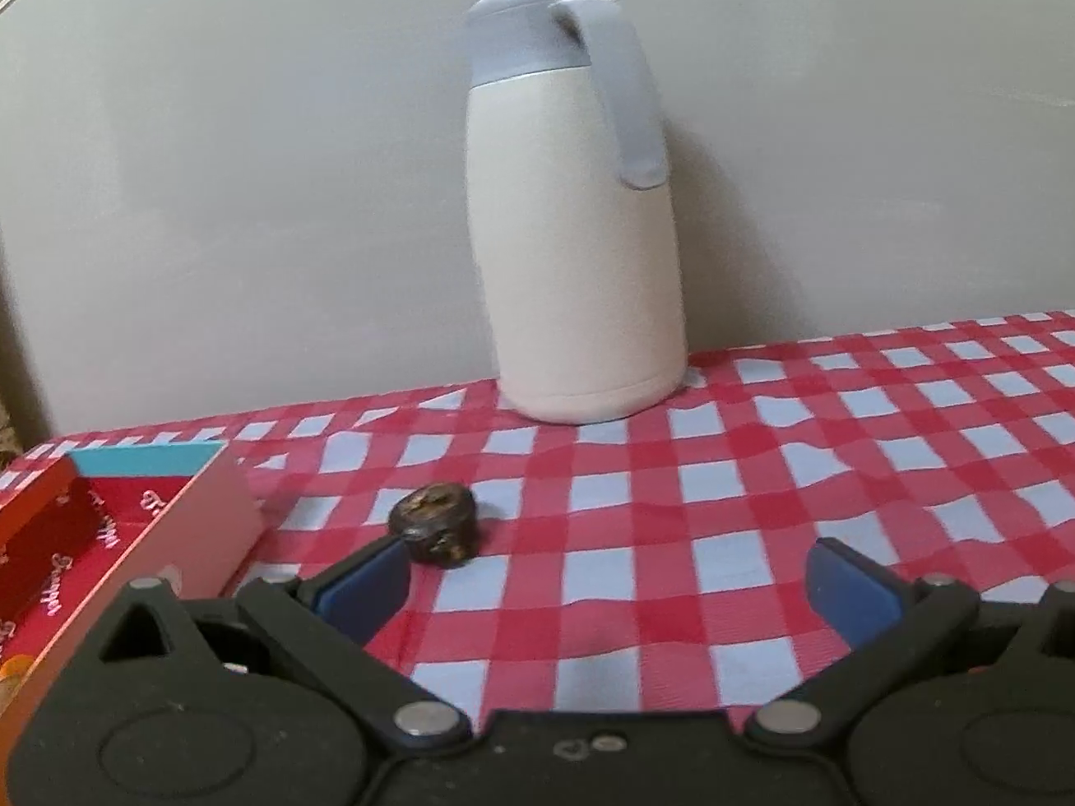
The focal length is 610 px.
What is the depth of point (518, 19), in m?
0.287
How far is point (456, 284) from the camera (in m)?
0.481
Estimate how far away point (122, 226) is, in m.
0.441
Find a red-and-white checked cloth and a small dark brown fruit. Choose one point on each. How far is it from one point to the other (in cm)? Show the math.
Red-and-white checked cloth: at (913, 465), depth ≈ 28.8 cm
Small dark brown fruit: at (433, 512), depth ≈ 26.4 cm
Offset in the image plane ≈ 23.6 cm
Depth offset = 28.8 - 26.4 = 2.4 cm
Distance = √(offset in the image plane² + depth offset²) = √(23.6² + 2.4²) = 23.7 cm
